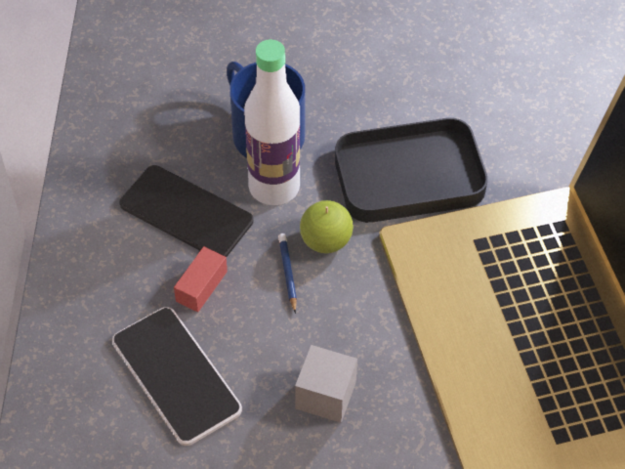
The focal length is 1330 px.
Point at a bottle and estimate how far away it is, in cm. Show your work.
Position in the image: (272, 130)
Edge pixels: (245, 122), (299, 122)
Span in the image = 299 - 245 = 54 px
True span ≈ 5.8 cm
Depth = focal length * true span / span in the image = 1330 * 5.8 / 54 = 142.9 cm
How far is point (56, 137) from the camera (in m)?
1.603
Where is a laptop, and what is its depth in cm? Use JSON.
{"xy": [526, 316], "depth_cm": 144.8}
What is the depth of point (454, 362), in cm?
141.6
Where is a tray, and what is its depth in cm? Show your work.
Position in the image: (410, 170)
Edge pixels: (339, 180), (481, 158)
Span in the image = sqrt((481 - 339)^2 + (180 - 158)^2) = 144 px
True span ≈ 17.3 cm
Depth = focal length * true span / span in the image = 1330 * 17.3 / 144 = 159.8 cm
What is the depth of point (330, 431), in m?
1.382
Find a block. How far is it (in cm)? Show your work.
Position in the image: (200, 279)
Edge pixels: (182, 304), (218, 254)
Span in the image = sqrt((218 - 182)^2 + (304 - 254)^2) = 62 px
True span ≈ 6.8 cm
Depth = focal length * true span / span in the image = 1330 * 6.8 / 62 = 145.9 cm
